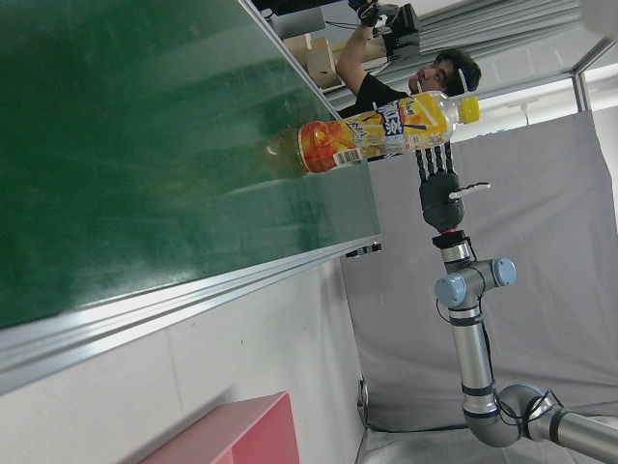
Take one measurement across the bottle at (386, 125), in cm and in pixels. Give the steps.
Actual size: about 6.2 cm
Opposite edges: (381, 106), (394, 153)
Size in pixels = sqrt((394 - 381)^2 + (153 - 106)^2) = 49 px
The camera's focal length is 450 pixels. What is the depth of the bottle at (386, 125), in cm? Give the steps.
Distance from the camera = focal length * actual size / size in pixels = 450 * 6.2 / 49 = 56.9 cm
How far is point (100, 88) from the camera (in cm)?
19.4
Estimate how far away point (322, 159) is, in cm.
55.6
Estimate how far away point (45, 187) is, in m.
0.155
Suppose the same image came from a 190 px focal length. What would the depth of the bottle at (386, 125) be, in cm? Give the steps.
Distance from the camera = focal length * actual size / size in pixels = 190 * 6.2 / 49 = 24.0 cm
